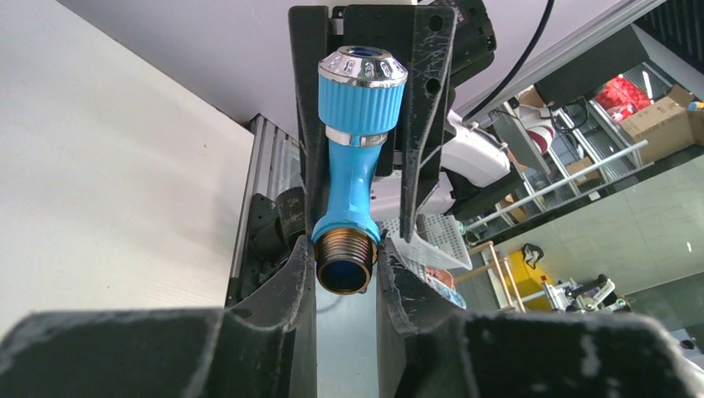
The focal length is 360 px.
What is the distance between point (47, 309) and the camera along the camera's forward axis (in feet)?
1.091

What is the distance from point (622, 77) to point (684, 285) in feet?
8.159

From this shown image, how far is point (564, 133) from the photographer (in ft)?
12.981

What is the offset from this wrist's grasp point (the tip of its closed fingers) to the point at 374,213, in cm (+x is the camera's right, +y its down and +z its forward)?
(3.2, 0.1, 36.1)

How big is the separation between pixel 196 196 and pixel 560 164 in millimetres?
4112

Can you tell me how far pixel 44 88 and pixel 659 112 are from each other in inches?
170.01

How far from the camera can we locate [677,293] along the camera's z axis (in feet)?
13.288

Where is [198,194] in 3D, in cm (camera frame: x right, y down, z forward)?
(-23.2, -0.9, 53.3)

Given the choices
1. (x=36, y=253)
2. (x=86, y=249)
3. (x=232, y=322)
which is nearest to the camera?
(x=232, y=322)

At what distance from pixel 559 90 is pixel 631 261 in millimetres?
4427

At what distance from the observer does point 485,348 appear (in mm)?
37

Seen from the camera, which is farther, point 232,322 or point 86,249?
point 86,249

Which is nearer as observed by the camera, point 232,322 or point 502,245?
point 232,322

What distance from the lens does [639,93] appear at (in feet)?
11.504

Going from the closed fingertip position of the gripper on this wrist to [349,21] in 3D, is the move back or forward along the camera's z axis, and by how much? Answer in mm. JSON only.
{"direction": "forward", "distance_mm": 42}

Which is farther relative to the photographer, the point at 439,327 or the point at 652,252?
the point at 652,252

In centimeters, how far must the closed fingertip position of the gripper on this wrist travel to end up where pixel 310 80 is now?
9.0

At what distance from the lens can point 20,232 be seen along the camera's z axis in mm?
345

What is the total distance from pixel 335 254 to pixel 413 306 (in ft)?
0.191

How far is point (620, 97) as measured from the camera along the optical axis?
3585 mm

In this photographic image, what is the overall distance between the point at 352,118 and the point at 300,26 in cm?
7.5

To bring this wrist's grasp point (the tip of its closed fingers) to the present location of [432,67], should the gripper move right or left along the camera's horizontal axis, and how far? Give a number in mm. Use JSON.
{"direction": "right", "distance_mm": 42}

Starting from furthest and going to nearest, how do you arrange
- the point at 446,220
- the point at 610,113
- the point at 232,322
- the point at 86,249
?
the point at 610,113 → the point at 446,220 → the point at 86,249 → the point at 232,322

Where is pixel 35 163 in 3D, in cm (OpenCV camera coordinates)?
(-34.7, -4.0, 38.5)

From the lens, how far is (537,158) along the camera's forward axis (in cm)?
102.2

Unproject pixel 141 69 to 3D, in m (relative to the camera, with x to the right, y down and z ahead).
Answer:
(-0.340, -0.210, 0.566)

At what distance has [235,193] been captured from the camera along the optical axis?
593mm
